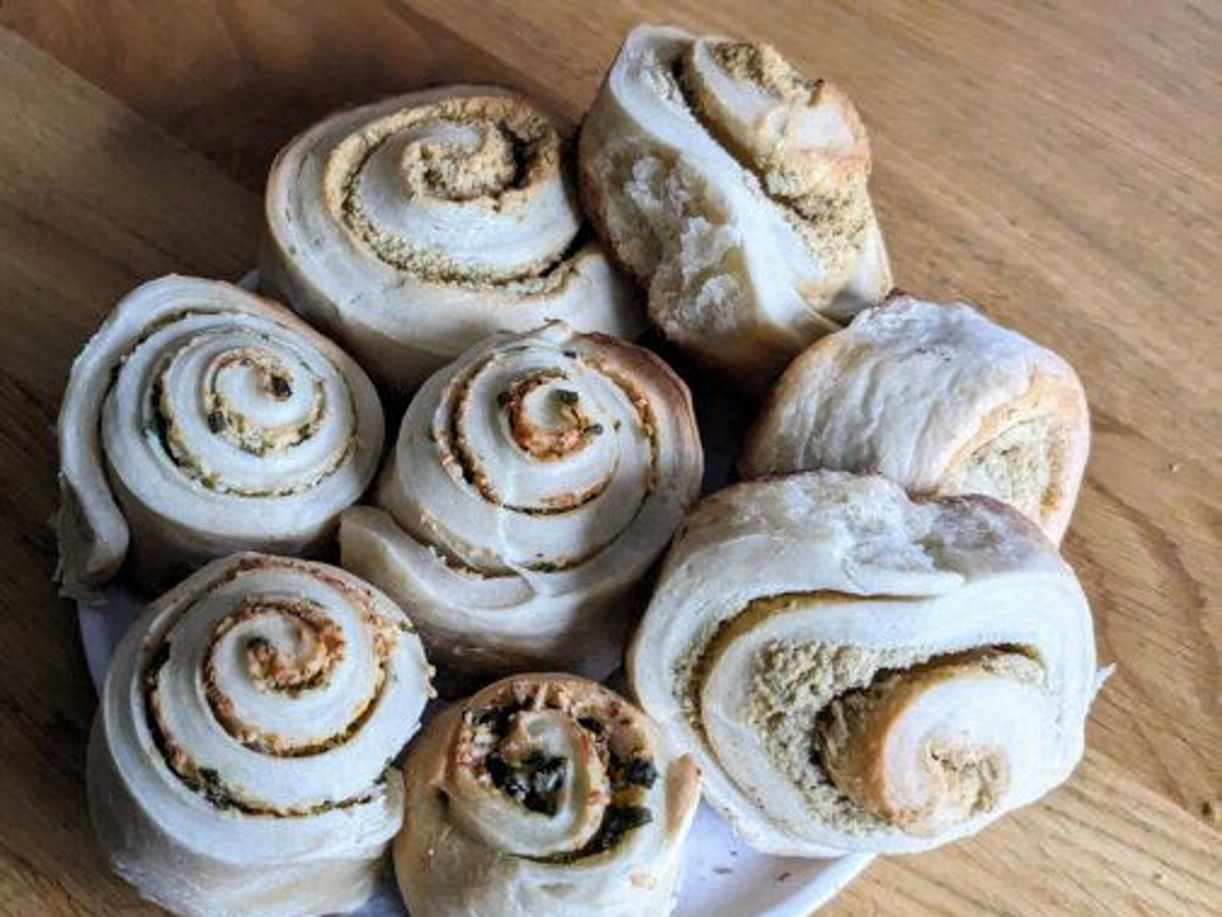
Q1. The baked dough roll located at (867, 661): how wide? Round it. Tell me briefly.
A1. Best guess: 9 centimetres.

